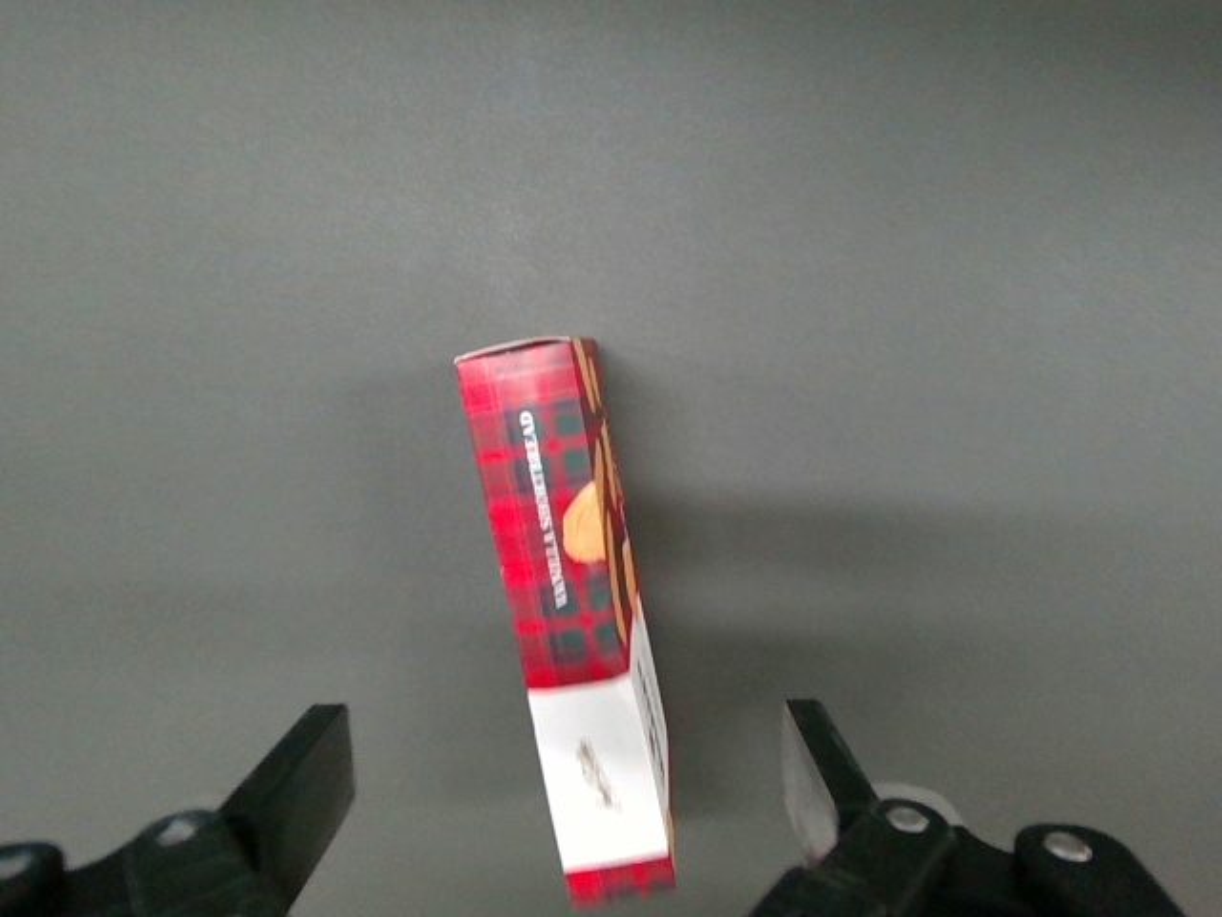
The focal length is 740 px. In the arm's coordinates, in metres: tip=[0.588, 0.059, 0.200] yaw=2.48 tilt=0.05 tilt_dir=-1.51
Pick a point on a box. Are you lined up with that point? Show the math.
Box: pixel (568, 629)
Going straight down, the gripper lands at: (590, 578)
Error right in the image: about -0.008 m
Error up in the image: about -0.019 m
Image right, in the arm's axes = (cos(yaw), sin(yaw)) = (cos(2.48), sin(2.48)) = (-0.789, 0.614)
Image up, in the arm's axes = (-sin(yaw), cos(yaw)) = (-0.614, -0.789)
Move = error right * image right + error up * image up = -0.008 * (-0.789, 0.614) + (-0.019) * (-0.614, -0.789) = (0.018, 0.010) m
Target = tip + move = (0.588, 0.059) + (0.018, 0.010) = (0.606, 0.069) m
Length of the move = sqrt(0.018^2 + 0.010^2) = 0.021 m
Lined up (within 0.02 m)? 0.021 >= 0.02, so no
